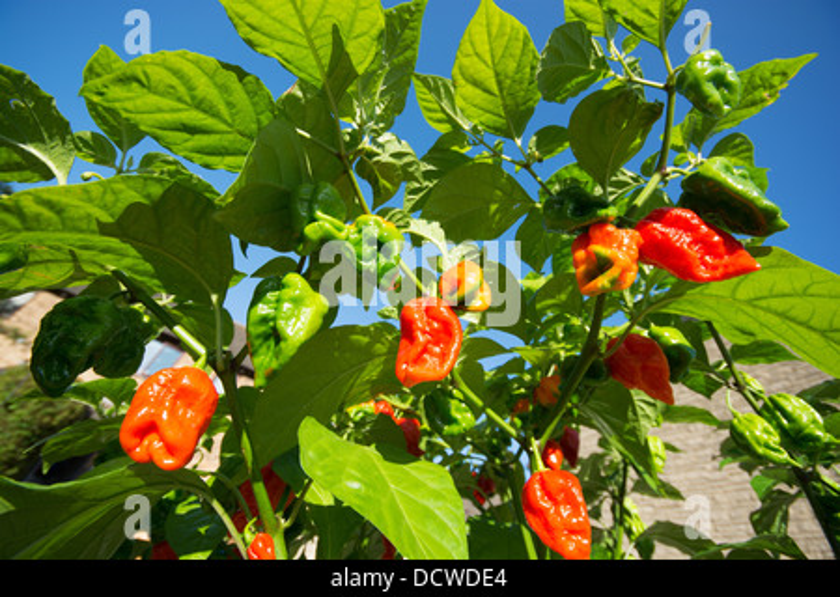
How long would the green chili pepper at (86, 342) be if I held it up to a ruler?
around 5.1 centimeters
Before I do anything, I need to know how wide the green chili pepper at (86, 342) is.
That'd be about 3.5 centimeters.
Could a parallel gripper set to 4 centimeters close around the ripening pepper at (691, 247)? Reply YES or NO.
YES
